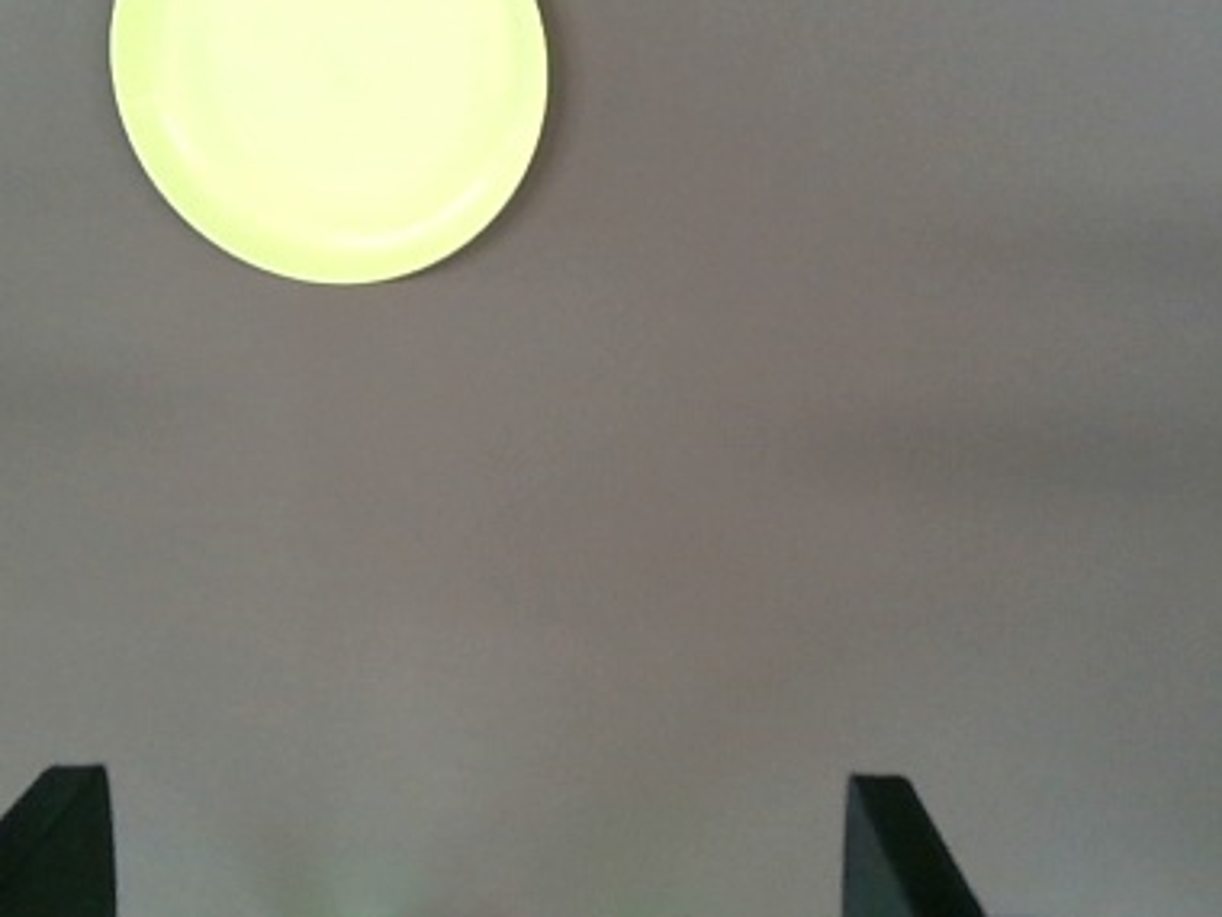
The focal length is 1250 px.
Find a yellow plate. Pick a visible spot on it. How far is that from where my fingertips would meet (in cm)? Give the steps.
Where the fingertips would meet: at (492, 805), depth ≈ 16.4 cm
Yellow plate: at (326, 33), depth ≈ 53.6 cm
Ahead = object depth − fingertip depth = 53.6 − 16.4 = 37.2 cm
Right of the fingertips ≈ -9.6 cm
Down from the fingertips ≈ -19.7 cm
Total distance = √(ahead² + right² + down²) = √(37.2² + (-9.6)² + (-19.7)²) = 43.2 cm
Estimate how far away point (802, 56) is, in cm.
53.5
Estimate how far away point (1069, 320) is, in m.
0.57
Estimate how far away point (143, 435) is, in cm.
60.7
